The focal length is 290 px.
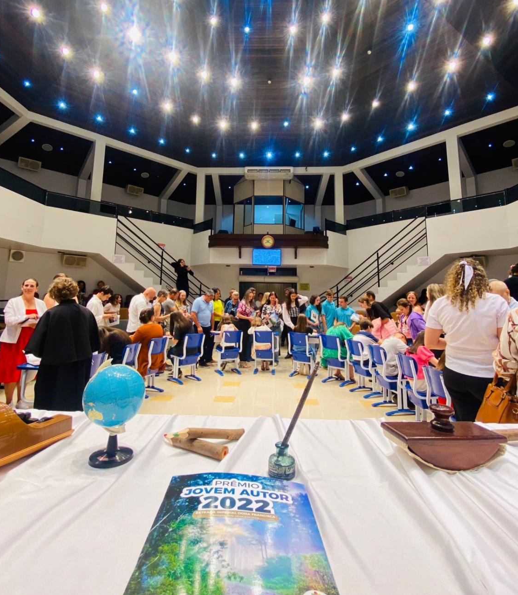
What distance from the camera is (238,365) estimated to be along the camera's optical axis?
18.8ft

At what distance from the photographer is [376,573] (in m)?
0.47

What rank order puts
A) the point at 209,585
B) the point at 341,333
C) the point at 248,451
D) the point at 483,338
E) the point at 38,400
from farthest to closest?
the point at 341,333 > the point at 38,400 > the point at 483,338 > the point at 248,451 > the point at 209,585

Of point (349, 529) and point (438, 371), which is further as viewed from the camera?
point (438, 371)

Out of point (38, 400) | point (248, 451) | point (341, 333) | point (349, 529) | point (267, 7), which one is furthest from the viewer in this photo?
point (267, 7)

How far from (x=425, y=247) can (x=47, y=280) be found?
12.4 meters

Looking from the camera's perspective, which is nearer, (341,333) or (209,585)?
(209,585)

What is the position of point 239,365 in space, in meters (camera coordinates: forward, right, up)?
(6.04, -0.41, -1.44)

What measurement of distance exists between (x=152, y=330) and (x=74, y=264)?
7.68 m

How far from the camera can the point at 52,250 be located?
8.99 m

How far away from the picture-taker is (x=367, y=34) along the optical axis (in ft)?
22.0

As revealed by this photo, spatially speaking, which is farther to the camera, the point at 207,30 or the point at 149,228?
the point at 149,228

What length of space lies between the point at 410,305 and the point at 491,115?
7237 millimetres

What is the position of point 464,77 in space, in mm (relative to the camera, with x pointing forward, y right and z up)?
(7518, 5034, 5403)

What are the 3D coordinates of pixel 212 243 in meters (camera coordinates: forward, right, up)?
(10.84, -1.74, 1.98)

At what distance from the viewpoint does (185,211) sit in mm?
15001

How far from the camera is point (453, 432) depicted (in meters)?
0.84

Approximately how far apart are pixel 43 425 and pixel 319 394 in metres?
3.83

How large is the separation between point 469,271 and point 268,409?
2467mm

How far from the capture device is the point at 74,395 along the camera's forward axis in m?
2.21

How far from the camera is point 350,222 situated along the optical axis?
11669 millimetres

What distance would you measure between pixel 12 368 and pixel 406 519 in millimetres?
4002

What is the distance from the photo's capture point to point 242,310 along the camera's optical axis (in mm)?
6037
